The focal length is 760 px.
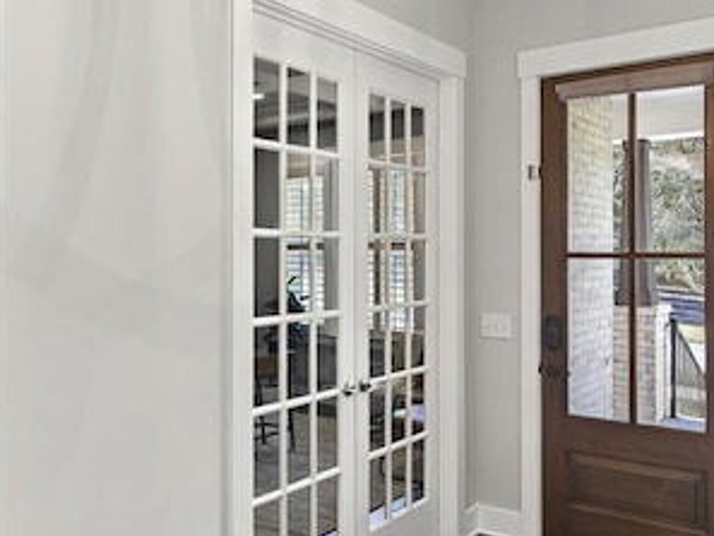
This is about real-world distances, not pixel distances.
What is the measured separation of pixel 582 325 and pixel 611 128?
901 millimetres

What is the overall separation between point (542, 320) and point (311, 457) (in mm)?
1361

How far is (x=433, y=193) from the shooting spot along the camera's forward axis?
3.61 metres

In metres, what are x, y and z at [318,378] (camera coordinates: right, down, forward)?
(-0.15, 0.42, 2.91)

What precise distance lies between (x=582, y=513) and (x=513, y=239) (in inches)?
51.5

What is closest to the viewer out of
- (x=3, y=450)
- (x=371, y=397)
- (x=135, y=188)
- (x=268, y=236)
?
(x=3, y=450)

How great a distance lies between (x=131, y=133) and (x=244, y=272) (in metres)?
0.59

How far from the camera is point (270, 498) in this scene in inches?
103

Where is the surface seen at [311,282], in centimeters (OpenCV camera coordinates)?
(-17, 5, 285)

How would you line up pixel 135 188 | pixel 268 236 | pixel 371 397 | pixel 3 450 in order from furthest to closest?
pixel 371 397 > pixel 268 236 > pixel 135 188 > pixel 3 450

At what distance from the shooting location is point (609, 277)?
135 inches

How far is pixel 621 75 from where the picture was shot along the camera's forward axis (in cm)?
338

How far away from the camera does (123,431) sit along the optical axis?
2051 mm

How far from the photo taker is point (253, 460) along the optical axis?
2526mm

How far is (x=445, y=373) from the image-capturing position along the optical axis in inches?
143

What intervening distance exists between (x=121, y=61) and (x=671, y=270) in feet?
7.88

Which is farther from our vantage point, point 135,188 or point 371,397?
point 371,397

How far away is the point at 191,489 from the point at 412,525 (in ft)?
4.92

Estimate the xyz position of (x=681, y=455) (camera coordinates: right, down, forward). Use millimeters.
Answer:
(1379, 798, 3244)

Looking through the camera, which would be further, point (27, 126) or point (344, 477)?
point (344, 477)

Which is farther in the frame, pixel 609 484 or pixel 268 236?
pixel 609 484

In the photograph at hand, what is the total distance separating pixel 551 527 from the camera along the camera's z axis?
11.8 ft

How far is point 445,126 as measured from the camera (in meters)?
3.64
